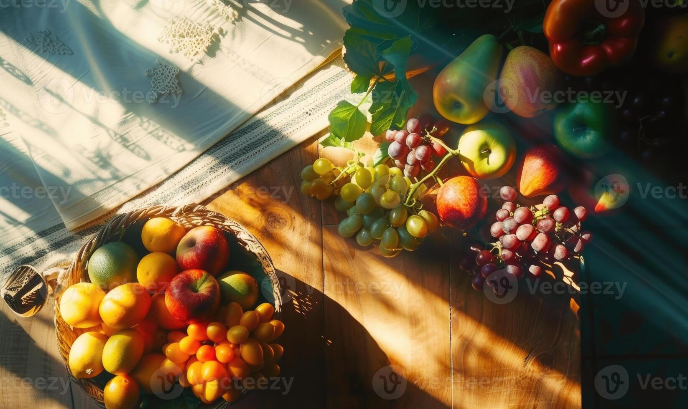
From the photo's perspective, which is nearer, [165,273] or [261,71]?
[165,273]

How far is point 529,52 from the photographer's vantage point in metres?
0.91

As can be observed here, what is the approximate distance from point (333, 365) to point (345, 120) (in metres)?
0.60

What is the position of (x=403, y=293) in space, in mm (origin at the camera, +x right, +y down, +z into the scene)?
(150, 224, 1104)

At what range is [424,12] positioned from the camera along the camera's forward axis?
963 millimetres

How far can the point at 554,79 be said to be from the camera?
3.01ft

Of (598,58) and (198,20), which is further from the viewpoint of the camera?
(198,20)

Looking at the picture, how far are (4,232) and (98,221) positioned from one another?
0.74 feet

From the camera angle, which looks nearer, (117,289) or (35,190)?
(117,289)

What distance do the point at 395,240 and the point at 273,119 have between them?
0.43 meters

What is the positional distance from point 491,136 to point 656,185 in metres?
0.50

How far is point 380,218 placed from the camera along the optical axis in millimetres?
1020

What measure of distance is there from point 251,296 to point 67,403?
59 centimetres

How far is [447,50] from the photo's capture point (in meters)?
1.00

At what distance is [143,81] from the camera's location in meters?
1.09

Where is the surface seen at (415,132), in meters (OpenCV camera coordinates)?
(0.16, -0.17, 1.00)

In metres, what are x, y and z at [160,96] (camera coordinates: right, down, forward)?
(-0.46, -0.27, 1.09)

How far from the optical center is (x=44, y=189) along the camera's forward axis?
1104mm

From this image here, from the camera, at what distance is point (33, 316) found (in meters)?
1.09

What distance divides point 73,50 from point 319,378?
101 cm

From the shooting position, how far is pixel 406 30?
98 centimetres
